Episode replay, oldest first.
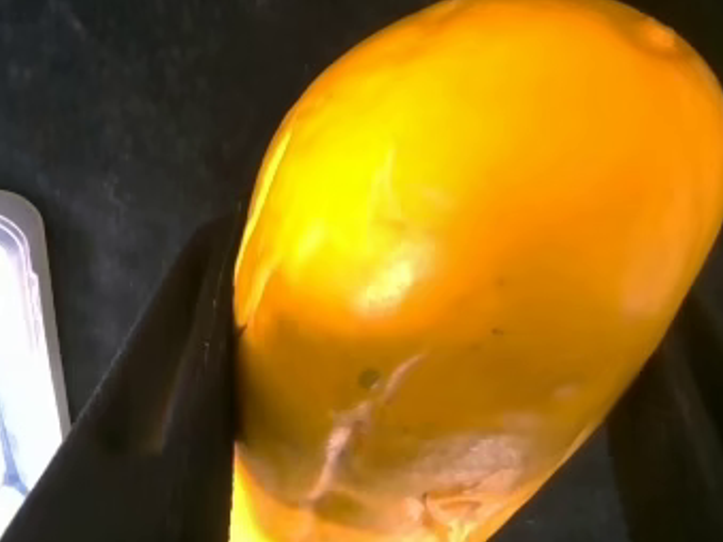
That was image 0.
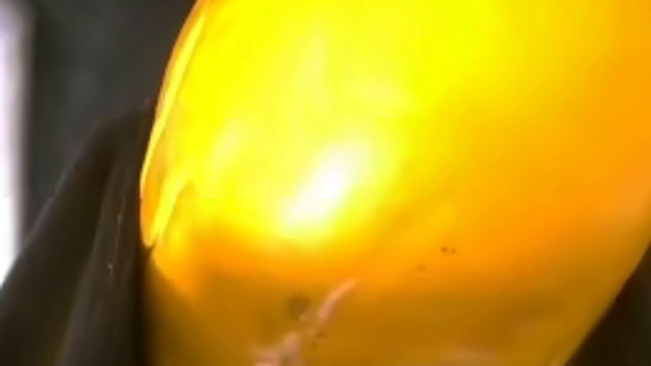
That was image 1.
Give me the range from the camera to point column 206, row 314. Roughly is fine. ~10 cm.
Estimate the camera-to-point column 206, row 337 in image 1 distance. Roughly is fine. ~10 cm.
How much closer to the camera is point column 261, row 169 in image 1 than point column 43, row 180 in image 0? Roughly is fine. 3 cm.
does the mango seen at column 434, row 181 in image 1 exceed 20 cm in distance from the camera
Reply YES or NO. NO.
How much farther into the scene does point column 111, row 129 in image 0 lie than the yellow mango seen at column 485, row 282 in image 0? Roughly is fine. ~3 cm.
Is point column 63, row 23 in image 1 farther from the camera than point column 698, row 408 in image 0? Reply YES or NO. YES.
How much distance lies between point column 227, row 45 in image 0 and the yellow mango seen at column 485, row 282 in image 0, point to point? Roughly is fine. ~5 cm.
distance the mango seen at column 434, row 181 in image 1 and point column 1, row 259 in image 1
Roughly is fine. ~13 cm.
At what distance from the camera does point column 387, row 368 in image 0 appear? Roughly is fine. ~9 cm.
